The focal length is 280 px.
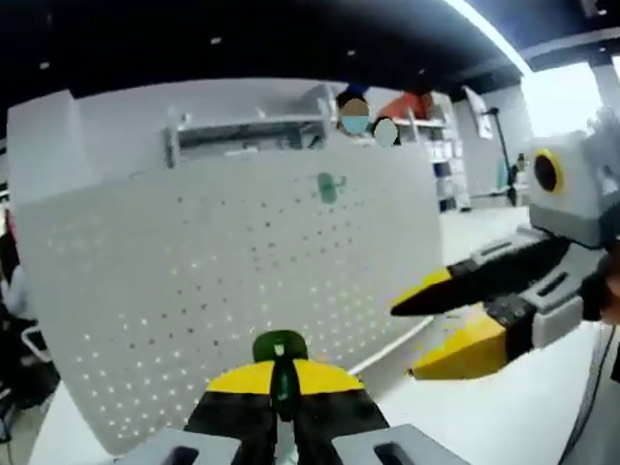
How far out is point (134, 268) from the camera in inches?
10.73

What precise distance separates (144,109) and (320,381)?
9.855 ft

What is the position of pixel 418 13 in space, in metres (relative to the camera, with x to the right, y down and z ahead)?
(1.259, -2.343, 2.238)

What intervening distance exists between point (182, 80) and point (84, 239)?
2917 millimetres

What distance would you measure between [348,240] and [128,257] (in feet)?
1.008

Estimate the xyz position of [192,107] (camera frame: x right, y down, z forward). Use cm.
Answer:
(-117.7, -129.4, 252.5)

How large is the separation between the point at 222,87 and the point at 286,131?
34.12 inches

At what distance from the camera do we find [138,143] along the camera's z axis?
89.02 inches

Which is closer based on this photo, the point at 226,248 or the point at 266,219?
the point at 226,248

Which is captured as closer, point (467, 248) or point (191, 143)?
point (467, 248)

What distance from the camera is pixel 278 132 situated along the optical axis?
2850 mm

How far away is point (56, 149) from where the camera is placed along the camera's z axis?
1736 millimetres

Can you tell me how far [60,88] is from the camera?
1638mm

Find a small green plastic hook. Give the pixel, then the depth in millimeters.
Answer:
[280, 349], 111 millimeters

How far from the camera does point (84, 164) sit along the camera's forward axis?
75.92 inches

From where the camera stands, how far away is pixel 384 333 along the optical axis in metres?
0.485

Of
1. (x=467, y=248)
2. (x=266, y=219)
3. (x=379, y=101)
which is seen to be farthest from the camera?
(x=379, y=101)

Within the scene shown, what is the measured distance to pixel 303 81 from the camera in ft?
10.467

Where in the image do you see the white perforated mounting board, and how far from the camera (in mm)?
(234, 277), 337 mm
